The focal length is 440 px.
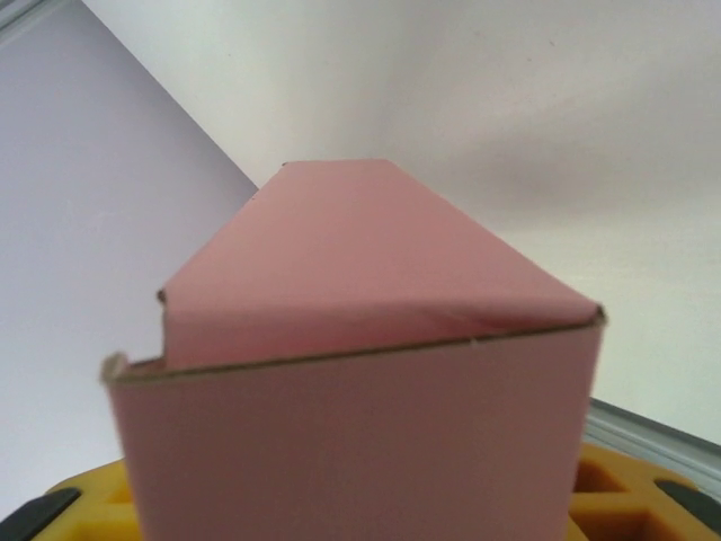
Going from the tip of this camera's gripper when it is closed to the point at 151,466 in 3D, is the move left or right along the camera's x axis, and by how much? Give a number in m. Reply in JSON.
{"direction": "left", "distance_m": 0.024}

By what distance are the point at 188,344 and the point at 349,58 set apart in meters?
0.218

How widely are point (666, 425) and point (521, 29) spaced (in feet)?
0.938

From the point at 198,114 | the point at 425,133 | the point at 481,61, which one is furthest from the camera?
the point at 198,114

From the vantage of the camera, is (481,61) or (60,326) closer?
(481,61)

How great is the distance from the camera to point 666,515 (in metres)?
0.056

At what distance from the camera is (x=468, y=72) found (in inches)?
7.03

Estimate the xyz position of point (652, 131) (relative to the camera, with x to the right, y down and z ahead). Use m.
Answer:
(0.093, -0.044, 0.140)

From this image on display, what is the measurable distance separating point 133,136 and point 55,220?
16.4cm

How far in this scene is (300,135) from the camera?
0.363m

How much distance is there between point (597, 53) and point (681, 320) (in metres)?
0.132

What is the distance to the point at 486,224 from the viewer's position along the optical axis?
25.9 centimetres

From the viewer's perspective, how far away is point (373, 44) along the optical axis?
0.679ft

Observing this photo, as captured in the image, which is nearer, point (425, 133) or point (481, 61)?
point (481, 61)

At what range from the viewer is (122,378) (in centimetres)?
4.5

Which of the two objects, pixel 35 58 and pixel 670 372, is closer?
pixel 670 372

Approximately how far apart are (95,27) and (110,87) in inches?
3.43

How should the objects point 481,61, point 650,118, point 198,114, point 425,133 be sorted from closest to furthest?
point 650,118 → point 481,61 → point 425,133 → point 198,114

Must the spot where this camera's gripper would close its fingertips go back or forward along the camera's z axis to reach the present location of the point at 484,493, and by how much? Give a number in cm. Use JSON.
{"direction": "back", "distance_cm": 4.1}

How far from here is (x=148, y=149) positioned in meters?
0.670

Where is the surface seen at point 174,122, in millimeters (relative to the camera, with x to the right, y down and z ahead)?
(-295, -230, 684)

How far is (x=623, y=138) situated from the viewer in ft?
0.490

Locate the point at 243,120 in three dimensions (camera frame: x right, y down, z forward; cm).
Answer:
(-12.0, -15.1, 44.4)

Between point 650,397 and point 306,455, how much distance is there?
0.295 metres

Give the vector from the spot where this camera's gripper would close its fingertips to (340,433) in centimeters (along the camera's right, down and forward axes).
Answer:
(-0.3, -1.7, -4.5)

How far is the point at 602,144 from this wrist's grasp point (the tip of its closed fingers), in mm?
134

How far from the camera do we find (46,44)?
0.620 metres
